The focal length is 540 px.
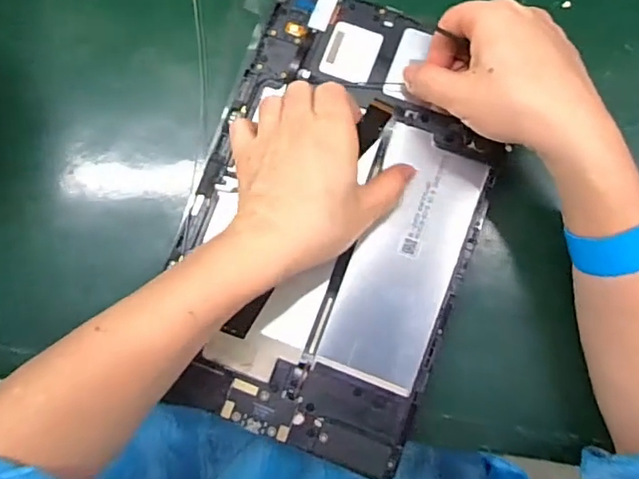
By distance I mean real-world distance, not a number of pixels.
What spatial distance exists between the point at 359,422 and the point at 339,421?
0.034 ft

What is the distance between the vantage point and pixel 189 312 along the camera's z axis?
8.96 inches

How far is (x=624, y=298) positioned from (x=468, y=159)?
103mm

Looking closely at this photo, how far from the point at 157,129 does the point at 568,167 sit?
22.5cm

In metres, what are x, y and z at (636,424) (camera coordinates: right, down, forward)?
(0.151, 0.088, 0.260)

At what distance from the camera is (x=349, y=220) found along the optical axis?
0.248 metres

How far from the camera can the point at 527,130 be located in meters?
0.231

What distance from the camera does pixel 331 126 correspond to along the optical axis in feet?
0.826

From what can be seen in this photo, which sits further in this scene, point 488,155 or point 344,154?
point 488,155

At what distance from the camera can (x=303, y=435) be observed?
11.17 inches

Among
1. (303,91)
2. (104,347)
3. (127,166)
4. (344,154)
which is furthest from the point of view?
(127,166)

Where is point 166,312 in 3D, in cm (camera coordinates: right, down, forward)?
(-6.3, 3.0, 22.5)

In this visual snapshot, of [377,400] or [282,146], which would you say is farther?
[377,400]

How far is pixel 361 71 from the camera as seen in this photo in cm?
30.2

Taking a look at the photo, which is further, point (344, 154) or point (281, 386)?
point (281, 386)

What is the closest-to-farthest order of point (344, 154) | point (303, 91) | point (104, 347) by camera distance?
1. point (104, 347)
2. point (344, 154)
3. point (303, 91)

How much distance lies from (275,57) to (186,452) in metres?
0.256

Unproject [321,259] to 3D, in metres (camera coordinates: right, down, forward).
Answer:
(0.001, 0.009, 0.242)

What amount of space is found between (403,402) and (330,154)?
133 millimetres

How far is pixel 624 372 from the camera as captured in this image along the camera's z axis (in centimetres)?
26.0

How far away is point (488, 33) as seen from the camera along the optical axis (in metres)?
0.237

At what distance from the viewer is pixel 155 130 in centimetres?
32.2

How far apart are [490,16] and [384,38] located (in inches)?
3.00
